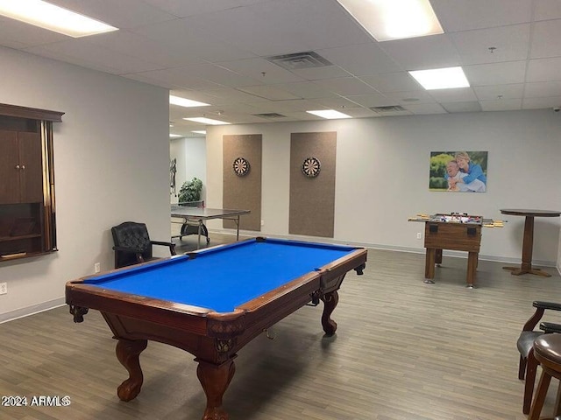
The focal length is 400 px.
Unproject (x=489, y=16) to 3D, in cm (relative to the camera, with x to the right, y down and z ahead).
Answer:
(150, -140, 288)

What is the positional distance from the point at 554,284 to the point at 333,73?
4416mm

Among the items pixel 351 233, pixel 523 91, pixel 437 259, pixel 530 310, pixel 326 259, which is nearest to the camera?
pixel 326 259

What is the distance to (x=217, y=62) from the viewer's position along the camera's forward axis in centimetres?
427

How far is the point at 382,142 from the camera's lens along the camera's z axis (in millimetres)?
8258

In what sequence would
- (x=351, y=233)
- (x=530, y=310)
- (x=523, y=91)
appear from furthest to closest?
1. (x=351, y=233)
2. (x=523, y=91)
3. (x=530, y=310)

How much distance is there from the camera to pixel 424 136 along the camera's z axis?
7.88m

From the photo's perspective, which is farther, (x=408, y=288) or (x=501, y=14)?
(x=408, y=288)

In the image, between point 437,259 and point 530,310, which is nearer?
point 530,310

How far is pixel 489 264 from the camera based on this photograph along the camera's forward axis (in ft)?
23.2

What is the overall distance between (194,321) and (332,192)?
7096 millimetres

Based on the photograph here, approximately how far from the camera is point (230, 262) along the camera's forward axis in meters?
3.36

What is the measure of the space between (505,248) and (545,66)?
4082mm

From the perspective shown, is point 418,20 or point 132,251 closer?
point 418,20

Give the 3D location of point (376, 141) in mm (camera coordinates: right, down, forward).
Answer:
(1991, -1427, 8320)

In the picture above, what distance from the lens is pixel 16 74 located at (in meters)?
3.95

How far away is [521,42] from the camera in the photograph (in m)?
3.43

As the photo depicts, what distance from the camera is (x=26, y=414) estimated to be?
2.48m

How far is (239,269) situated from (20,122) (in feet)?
9.31

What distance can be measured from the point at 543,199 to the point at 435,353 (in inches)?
199

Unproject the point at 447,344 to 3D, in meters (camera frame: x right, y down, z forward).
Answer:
(1.52, 1.23, 3.66)

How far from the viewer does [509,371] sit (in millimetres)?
3152

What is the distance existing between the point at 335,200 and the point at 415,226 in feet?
5.81
